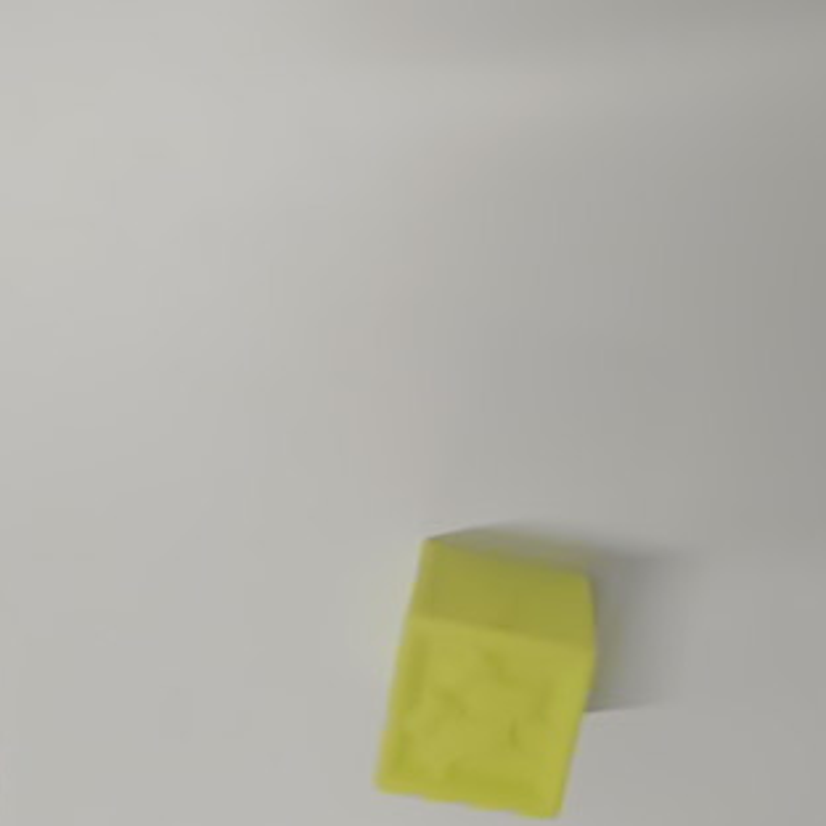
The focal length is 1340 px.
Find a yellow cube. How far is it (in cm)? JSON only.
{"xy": [493, 681], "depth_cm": 37.6}
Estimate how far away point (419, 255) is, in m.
0.399
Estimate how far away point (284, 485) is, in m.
0.418
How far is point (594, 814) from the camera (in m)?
0.446
